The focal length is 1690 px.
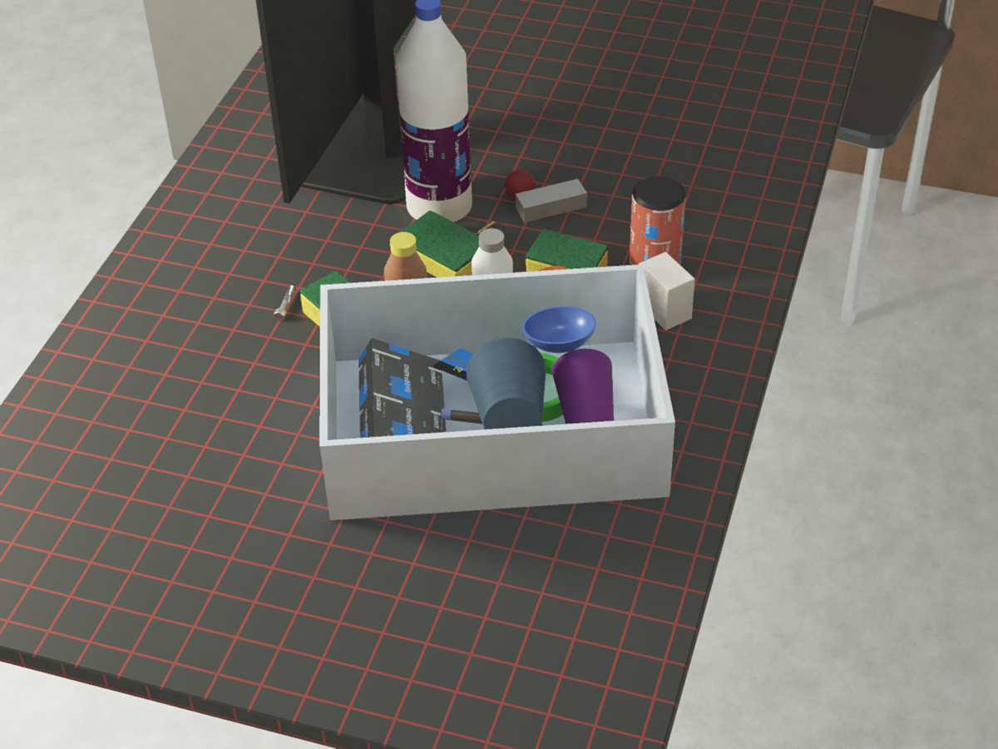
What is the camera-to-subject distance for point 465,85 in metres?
2.133

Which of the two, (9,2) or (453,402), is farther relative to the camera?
(9,2)

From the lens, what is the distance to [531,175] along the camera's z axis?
227.0 centimetres

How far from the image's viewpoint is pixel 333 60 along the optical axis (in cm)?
215.0

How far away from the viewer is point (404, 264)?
1.998 meters

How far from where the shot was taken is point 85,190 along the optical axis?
3703 mm

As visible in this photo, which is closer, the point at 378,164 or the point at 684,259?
the point at 684,259

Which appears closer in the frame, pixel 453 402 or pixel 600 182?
pixel 453 402

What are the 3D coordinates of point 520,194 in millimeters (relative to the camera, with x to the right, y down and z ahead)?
(28, -240, 2254)

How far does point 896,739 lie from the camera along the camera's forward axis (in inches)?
104.63

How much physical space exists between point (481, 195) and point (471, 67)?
0.306m

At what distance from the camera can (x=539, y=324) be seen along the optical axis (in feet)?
6.490

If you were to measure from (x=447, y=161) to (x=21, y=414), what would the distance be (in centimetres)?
61.8

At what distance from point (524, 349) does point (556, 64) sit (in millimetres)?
741

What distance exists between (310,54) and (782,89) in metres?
0.746

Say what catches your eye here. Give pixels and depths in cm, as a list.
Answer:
- monitor (326, 87): 214.6 cm
- cup (507, 384): 186.0 cm

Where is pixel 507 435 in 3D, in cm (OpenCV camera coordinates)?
(0.9, 6.5, 181.0)

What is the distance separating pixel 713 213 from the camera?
7.399 feet
